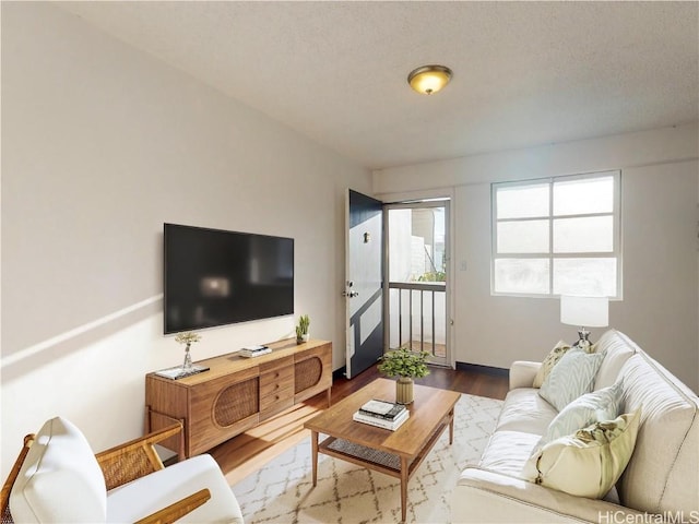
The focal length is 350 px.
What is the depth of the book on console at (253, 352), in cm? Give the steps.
Endpoints: (238, 354), (271, 349)
True size ≈ 25.2 cm
Size in the image = √((271 − 238)² + (354 − 349)²) = 33 px
Distance = focal length × true size ÷ size in the image = 350 × 25.2 ÷ 33 = 267.3 cm
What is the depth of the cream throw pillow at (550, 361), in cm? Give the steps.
Endpoints: (566, 342), (532, 386)
True size ≈ 36.7 cm
Size in the image = √((566 − 532)² + (386 − 342)²) = 56 px
Distance = focal length × true size ÷ size in the image = 350 × 36.7 ÷ 56 = 229.4 cm
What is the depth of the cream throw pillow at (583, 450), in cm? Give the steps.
Endpoints: (524, 477), (638, 432)
True size ≈ 38.1 cm
Size in the image = √((638 − 524)² + (477 − 432)²) = 123 px
Distance = focal length × true size ÷ size in the image = 350 × 38.1 ÷ 123 = 108.4 cm
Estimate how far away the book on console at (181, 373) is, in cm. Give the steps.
Endpoints: (156, 375), (209, 368)
True size ≈ 32.9 cm
Size in the image = √((209 − 156)² + (375 − 368)²) = 53 px
Distance = focal length × true size ÷ size in the image = 350 × 32.9 ÷ 53 = 217.3 cm
